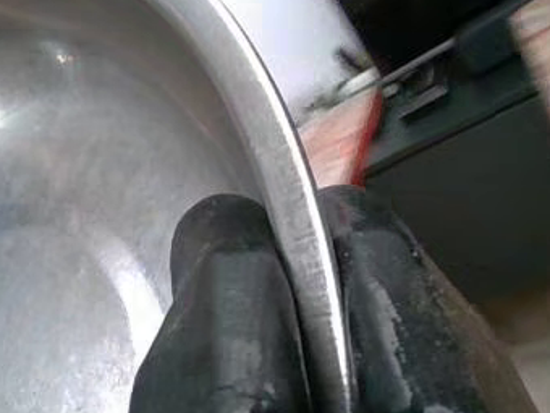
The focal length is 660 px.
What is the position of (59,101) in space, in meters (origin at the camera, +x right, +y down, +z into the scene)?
(-0.049, -0.024, 0.147)

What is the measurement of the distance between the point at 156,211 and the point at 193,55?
0.039 m

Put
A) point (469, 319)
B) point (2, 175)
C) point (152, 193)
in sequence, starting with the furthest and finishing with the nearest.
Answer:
point (2, 175)
point (152, 193)
point (469, 319)

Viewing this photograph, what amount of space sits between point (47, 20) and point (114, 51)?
18 mm

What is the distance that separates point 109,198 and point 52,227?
2.0 centimetres

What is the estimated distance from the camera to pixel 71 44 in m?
0.137

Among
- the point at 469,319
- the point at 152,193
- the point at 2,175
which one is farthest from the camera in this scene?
the point at 2,175

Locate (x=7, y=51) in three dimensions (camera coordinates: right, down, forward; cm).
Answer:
(-6.1, -3.5, 14.8)

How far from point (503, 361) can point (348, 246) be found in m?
0.020

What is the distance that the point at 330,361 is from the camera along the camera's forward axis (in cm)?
6.6

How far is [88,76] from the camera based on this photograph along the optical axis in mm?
138

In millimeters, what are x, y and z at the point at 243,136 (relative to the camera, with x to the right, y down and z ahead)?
(-4, -8, 81)

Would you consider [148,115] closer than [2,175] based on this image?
Yes

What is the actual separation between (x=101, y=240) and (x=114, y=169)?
15mm

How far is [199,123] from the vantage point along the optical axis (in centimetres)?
11.4

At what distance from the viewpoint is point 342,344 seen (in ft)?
0.216

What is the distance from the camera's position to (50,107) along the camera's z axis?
0.490 ft

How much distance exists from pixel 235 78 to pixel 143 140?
0.051 metres

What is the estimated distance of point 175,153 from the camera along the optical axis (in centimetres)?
12.1

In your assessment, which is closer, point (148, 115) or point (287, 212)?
point (287, 212)

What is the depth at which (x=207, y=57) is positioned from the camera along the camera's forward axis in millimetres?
87

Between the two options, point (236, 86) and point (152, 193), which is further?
point (152, 193)

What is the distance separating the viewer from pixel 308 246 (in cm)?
7.1
